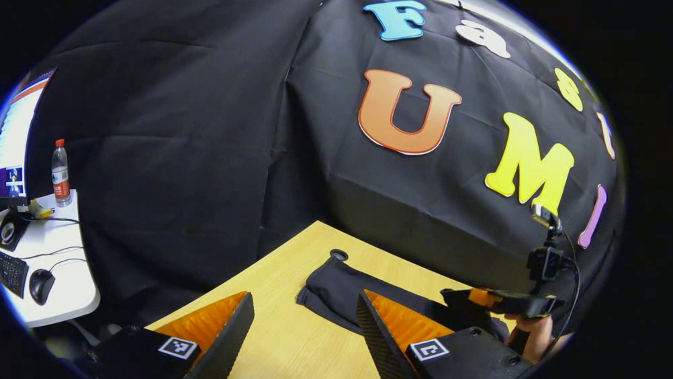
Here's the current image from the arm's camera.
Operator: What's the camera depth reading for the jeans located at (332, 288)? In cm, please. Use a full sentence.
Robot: The camera is separated from the jeans located at (332, 288) by 39.3 cm.
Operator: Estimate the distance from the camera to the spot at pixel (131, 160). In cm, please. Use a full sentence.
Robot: The spot at pixel (131, 160) is at a depth of 39.5 cm.
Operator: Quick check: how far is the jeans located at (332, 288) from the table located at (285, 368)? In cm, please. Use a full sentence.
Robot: A string stretched from the jeans located at (332, 288) to the table located at (285, 368) would measure 21.7 cm.
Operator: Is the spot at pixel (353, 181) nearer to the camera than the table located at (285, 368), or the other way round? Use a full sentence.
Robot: For the table located at (285, 368) versus the spot at pixel (353, 181), closer to the camera is the table located at (285, 368).
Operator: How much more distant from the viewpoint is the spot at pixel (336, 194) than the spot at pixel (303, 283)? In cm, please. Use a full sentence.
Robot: The spot at pixel (336, 194) sits deeper in the scene than the spot at pixel (303, 283), by 31.1 cm.
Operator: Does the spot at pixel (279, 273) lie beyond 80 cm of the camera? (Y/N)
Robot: N
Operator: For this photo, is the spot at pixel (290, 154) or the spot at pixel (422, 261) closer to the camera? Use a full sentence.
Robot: Of the spot at pixel (290, 154) and the spot at pixel (422, 261), the lower depth value goes to the spot at pixel (422, 261).
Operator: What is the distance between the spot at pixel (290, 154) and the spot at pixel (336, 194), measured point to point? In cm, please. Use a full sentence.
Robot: The Euclidean distance from the spot at pixel (290, 154) to the spot at pixel (336, 194) measures 23.8 cm.
